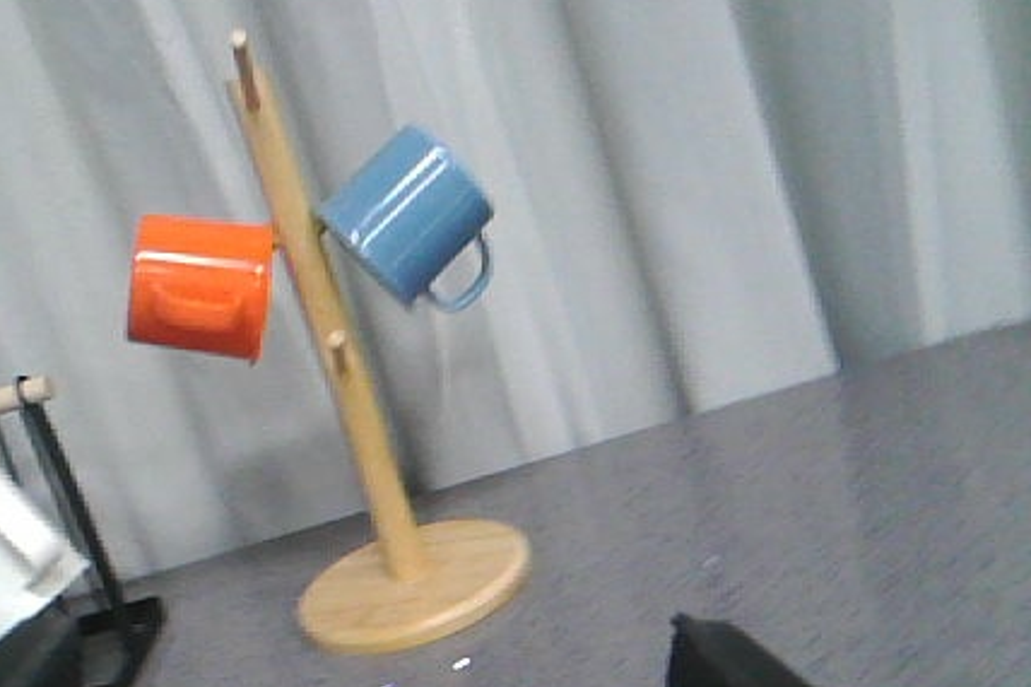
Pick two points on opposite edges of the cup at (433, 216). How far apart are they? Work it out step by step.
Real size ≈ 7.1 cm
Endpoints: (375, 276), (472, 178)
Size in pixels = √((472 - 375)² + (276 - 178)²) = 138 px
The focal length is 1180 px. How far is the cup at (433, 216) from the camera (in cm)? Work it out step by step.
Depth = focal length × real size / size in pixels = 1180 × 7.1 / 138 = 60.7 cm
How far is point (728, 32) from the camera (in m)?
0.714
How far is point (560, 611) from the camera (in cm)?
59.6
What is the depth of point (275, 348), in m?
0.803
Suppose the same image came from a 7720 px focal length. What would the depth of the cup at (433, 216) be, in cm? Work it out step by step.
Depth = focal length × real size / size in pixels = 7720 × 7.1 / 138 = 397.2 cm
